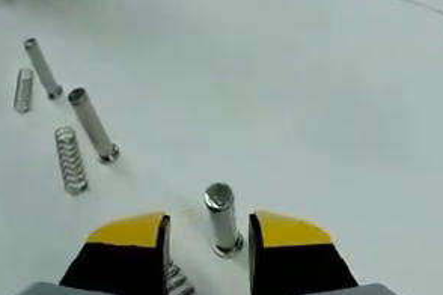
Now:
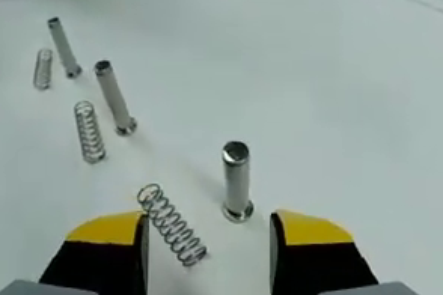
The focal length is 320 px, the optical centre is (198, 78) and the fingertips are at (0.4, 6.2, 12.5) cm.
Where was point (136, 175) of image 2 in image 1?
[120, 206]
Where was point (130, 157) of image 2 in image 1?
[113, 187]
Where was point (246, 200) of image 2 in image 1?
[234, 235]
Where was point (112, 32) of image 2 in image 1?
[95, 47]
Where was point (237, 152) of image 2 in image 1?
[220, 196]
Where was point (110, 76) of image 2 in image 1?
[87, 104]
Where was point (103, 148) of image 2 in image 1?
[85, 177]
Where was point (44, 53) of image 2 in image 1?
[25, 73]
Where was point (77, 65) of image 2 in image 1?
[58, 86]
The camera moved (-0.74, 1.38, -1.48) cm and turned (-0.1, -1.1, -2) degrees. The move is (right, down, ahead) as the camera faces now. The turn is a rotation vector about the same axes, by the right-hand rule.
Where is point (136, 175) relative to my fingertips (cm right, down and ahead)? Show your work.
In image 1: (120, 206)
Lens distortion: too large to triangulate
Depth by eye ≈ 19.4 cm
Right of the camera ≈ -3.9 cm
Down from the camera ≈ 6.2 cm
From the fingertips = (right, down, depth) - fingertips = (-3.9, 6.2, 19.4) - (0.4, 6.2, 12.5) = (-4.3, 0.0, 6.9) cm
Is that point where the fingertips would close? no
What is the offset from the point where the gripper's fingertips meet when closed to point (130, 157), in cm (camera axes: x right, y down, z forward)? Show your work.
In image 1: (113, 187)
Lens distortion: too large to triangulate
Depth by eye ≈ 20.5 cm
Right of the camera ≈ -4.5 cm
Down from the camera ≈ 5.3 cm
From the fingertips = (right, down, depth) - fingertips = (-4.5, 5.3, 20.5) - (0.4, 6.2, 12.5) = (-4.9, -0.9, 8.0) cm
Is that point where the fingertips would close? no
